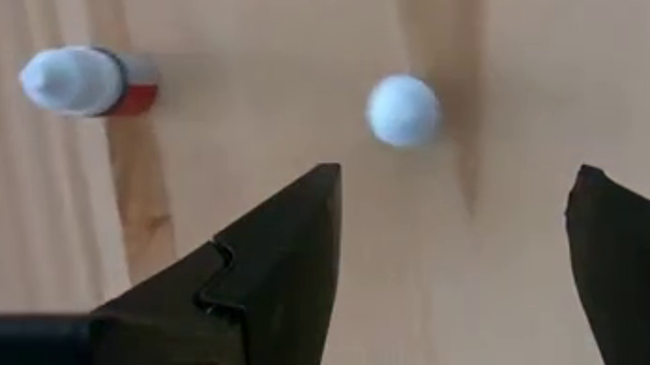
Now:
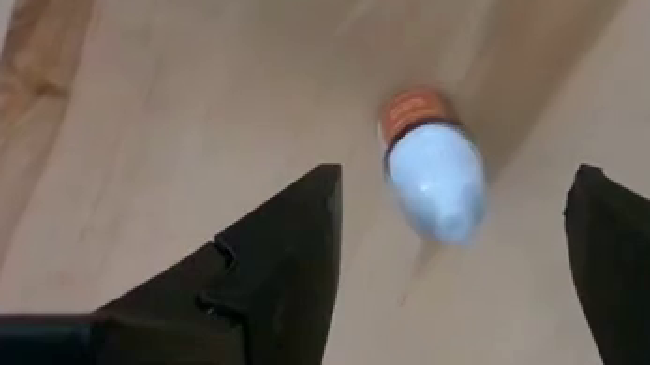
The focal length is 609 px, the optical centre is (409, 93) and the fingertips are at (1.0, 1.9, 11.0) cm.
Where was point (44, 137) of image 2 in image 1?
[168, 257]
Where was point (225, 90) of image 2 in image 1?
[263, 176]
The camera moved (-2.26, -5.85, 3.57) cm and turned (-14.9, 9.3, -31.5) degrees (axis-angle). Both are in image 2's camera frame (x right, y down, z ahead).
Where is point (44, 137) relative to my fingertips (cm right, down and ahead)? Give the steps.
Same point in image 1: (168, 257)
Lens distortion: small
Without the rotation = (168, 257) rotated by (14.9, -9.3, 31.5) degrees = (39, -79)
Parallax in y = -79 - 137 = -216 px
Pixels from centre = -79 - 93 = -172 px
Depth = (focal length · move down - pixels from centre · move ahead) / parallax = (609 · (-5.85) - (-172) · 3.57) / (-216) = (-3562.65 - (-614.04)) / (-216) = -2948.61 / (-216) = 13.7 cm
Right of the camera = (x - centre x) · depth / focal length = (44 - 409) · 13.7 / 609 = -8.2 cm
Down from the camera = (y - centre y) · depth / focal length = (137 - 93) · 13.7 / 609 = 1.0 cm
From the fingertips = (right, down, depth) - fingertips = (-8.2, 1.0, 13.7) - (1.0, 1.9, 11.0) = (-9.2, -0.9, 2.7) cm
Between the fingers? no
